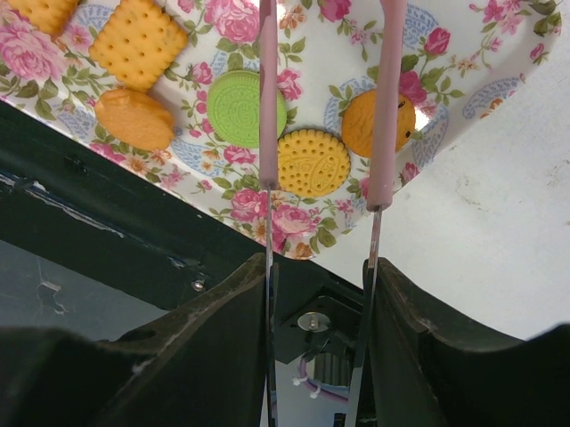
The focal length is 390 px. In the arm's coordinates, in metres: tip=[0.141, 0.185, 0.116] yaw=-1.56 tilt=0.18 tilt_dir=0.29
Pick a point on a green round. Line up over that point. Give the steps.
Green round: pixel (233, 91)
Going straight down, the gripper lands at: (329, 136)
Error right in the picture ≈ -0.051 m
Error up in the picture ≈ 0.029 m
Picture right, in the arm's axes = (cos(yaw), sin(yaw)) = (cos(-1.56), sin(-1.56)) = (0.011, -1.000)
Picture up, in the arm's axes = (-sin(yaw), cos(yaw)) = (1.000, 0.011)
Move = error right × picture right + error up × picture up = -0.051 × (0.011, -1.000) + 0.029 × (1.000, 0.011) = (0.028, 0.051) m
New position = tip + move = (0.141, 0.185) + (0.028, 0.051) = (0.169, 0.236) m
Distance to move = √(0.028² + 0.051²) = 0.058 m
Lined up before moving (within 0.02 m)? 0.058 ≥ 0.02, so no
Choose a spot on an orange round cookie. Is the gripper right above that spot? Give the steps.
Orange round cookie: pixel (312, 153)
Going straight down, the gripper lands at: (329, 136)
Error right in the picture ≈ -0.010 m
Error up in the picture ≈ -0.010 m
Picture right, in the arm's axes = (cos(yaw), sin(yaw)) = (cos(-1.56), sin(-1.56)) = (0.011, -1.000)
Picture up, in the arm's axes = (-sin(yaw), cos(yaw)) = (1.000, 0.011)
Move = error right × picture right + error up × picture up = -0.010 × (0.011, -1.000) + (-0.010) × (1.000, 0.011) = (-0.010, 0.010) m
New position = tip + move = (0.141, 0.185) + (-0.010, 0.010) = (0.131, 0.195) m
Distance to move = √((-0.010)² + 0.010²) = 0.014 m
Lined up (within 0.02 m)? 0.014 < 0.02, so yes
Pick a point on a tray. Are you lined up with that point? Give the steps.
Tray: pixel (477, 44)
Going straight down, the gripper lands at: (329, 136)
Error right in the picture ≈ 0.075 m
Error up in the picture ≈ 0.051 m
Picture right, in the arm's axes = (cos(yaw), sin(yaw)) = (cos(-1.56), sin(-1.56)) = (0.011, -1.000)
Picture up, in the arm's axes = (-sin(yaw), cos(yaw)) = (1.000, 0.011)
Move = error right × picture right + error up × picture up = 0.075 × (0.011, -1.000) + 0.051 × (1.000, 0.011) = (0.052, -0.074) m
New position = tip + move = (0.141, 0.185) + (0.052, -0.074) = (0.193, 0.111) m
Distance to move = √(0.052² + (-0.074)²) = 0.090 m
Lined up (within 0.02 m)? 0.090 ≥ 0.02, so no
